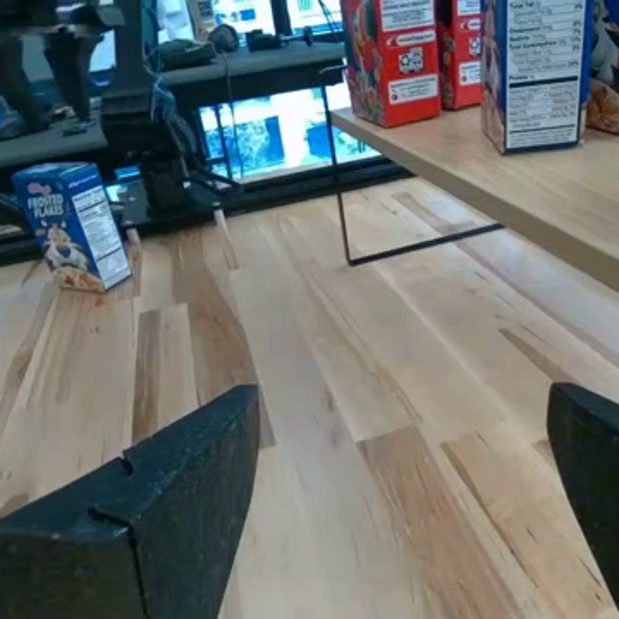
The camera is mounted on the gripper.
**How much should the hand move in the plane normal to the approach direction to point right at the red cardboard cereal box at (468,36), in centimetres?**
7 centimetres right / 10 centimetres up.

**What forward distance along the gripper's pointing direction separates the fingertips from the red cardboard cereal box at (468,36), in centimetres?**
About 33 centimetres.

